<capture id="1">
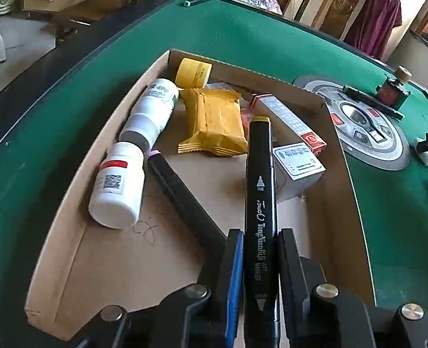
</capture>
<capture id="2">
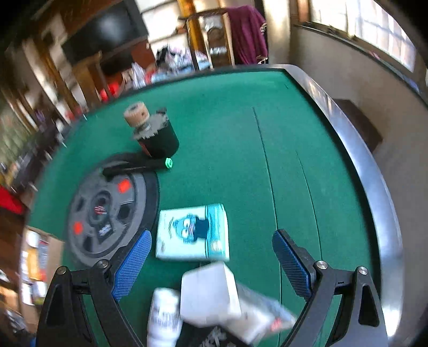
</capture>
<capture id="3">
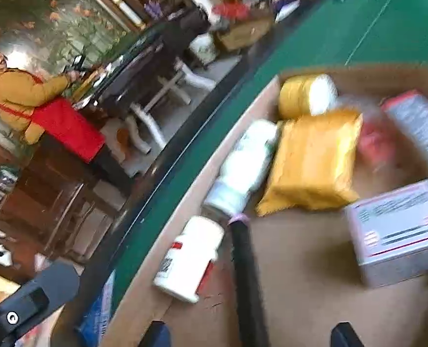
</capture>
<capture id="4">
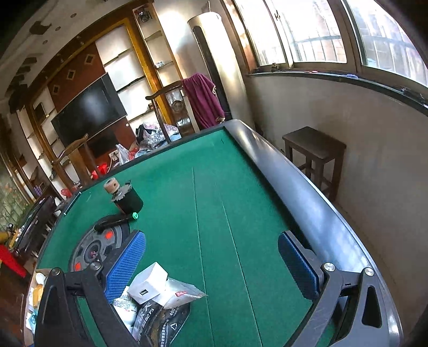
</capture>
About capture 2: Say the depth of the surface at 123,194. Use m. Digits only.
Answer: 0.230
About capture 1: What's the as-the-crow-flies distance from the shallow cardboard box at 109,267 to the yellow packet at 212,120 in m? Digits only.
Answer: 0.143
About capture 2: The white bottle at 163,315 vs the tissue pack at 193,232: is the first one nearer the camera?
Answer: yes
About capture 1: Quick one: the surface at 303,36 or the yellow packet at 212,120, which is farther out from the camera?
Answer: surface at 303,36
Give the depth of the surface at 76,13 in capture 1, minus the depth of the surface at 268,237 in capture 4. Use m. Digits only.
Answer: 0.797
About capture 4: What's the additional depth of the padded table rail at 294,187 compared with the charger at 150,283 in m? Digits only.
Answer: 0.094
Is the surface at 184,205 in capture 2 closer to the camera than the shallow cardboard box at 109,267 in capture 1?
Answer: no
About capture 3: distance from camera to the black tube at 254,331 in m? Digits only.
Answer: 0.135
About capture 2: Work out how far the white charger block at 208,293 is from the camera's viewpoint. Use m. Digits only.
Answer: 0.110
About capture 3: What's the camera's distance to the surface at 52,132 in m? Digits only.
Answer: 1.535
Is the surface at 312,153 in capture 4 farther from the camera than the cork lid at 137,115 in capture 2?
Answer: yes
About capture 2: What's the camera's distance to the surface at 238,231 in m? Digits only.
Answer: 0.172
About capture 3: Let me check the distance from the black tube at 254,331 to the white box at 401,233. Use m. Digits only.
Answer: 0.088
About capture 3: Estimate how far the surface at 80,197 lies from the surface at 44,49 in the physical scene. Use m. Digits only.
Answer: 1.760
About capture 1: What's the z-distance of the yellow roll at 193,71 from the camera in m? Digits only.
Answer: 0.275
